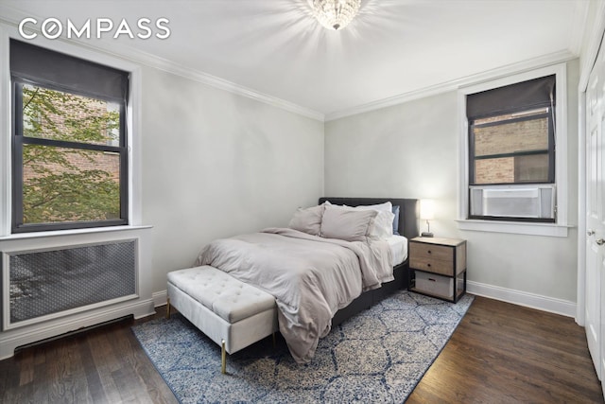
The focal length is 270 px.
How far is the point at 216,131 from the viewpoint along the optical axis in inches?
133

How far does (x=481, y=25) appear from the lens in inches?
88.3

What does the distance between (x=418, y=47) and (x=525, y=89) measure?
137 cm

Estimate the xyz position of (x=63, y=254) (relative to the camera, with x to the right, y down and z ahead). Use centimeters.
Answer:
(-198, 44, 225)

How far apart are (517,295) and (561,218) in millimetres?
927

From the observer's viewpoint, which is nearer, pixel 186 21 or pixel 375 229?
pixel 186 21

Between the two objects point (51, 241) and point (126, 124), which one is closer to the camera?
point (51, 241)

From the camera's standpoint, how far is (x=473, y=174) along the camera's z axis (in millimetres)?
3332

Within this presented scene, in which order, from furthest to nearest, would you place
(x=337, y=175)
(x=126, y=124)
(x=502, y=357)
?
(x=337, y=175)
(x=126, y=124)
(x=502, y=357)

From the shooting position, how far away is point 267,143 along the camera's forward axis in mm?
3971

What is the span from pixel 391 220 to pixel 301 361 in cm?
207

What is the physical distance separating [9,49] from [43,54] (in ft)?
0.64

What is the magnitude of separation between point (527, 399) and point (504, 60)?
3.01 metres

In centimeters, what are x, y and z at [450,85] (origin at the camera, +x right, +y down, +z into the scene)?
(184, -144, 337)

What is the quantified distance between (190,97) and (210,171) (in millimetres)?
871

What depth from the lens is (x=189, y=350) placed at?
2.09 m

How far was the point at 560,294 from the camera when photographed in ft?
8.91

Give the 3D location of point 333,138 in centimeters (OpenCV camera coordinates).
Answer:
(53, -110, 470)

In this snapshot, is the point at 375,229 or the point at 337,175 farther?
the point at 337,175

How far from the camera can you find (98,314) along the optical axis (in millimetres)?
2445

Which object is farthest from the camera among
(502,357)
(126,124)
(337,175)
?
(337,175)

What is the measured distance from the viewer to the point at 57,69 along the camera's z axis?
7.73ft

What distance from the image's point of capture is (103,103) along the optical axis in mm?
2693
